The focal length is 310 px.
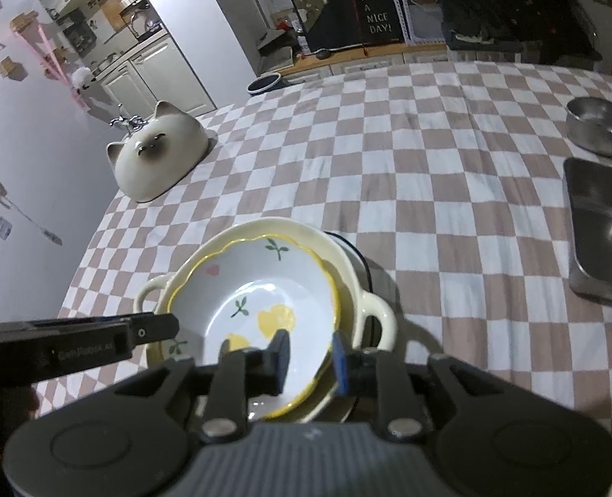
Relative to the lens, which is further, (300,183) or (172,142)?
(172,142)

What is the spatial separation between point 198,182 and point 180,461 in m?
0.461

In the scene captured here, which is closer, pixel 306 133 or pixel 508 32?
pixel 306 133

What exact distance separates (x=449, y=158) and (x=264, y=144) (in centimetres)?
26.5

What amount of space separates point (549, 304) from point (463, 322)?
7.9 cm

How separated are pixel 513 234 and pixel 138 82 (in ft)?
8.865

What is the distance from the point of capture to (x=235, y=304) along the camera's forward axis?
26.4 cm

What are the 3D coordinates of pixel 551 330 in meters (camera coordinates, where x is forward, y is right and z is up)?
(0.184, 0.193, -0.061)

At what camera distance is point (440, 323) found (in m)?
0.225

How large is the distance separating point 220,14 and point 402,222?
203.6cm

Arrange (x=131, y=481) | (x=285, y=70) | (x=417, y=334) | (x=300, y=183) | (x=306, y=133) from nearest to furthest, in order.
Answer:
(x=131, y=481), (x=417, y=334), (x=300, y=183), (x=306, y=133), (x=285, y=70)

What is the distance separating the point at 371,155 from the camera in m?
0.359

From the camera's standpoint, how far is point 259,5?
178.1cm

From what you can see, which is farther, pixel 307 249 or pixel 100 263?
pixel 100 263

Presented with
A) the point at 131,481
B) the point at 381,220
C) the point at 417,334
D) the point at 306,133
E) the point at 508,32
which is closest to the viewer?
the point at 131,481

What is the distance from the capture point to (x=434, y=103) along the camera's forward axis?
0.379 m

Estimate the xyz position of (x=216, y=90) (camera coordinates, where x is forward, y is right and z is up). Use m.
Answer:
(2.087, -0.674, 1.196)

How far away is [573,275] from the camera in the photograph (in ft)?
0.577

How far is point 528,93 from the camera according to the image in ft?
1.102

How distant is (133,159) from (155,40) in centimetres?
204.3

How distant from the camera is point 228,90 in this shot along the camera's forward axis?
2.077 m

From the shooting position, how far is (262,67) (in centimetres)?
199.3

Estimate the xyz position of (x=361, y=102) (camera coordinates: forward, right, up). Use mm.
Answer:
(434, 82, 222)
